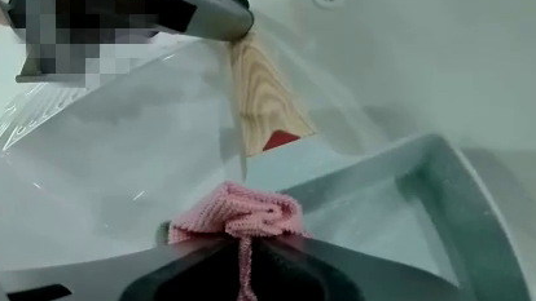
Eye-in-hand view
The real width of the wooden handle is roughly 35 millimeters.
